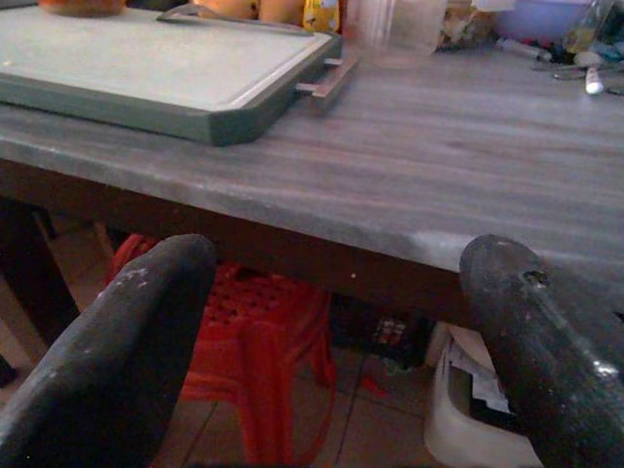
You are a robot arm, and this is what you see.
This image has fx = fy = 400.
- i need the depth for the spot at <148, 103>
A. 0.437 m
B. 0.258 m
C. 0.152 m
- B.
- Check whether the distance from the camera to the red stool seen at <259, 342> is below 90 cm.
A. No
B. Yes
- B.
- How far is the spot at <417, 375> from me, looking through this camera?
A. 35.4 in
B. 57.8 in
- A.
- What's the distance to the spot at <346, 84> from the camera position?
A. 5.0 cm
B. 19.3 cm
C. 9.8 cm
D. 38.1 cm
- D.
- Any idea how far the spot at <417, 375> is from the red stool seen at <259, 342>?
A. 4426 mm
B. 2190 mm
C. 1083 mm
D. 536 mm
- D.
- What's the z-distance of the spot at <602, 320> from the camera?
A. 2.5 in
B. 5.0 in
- A.
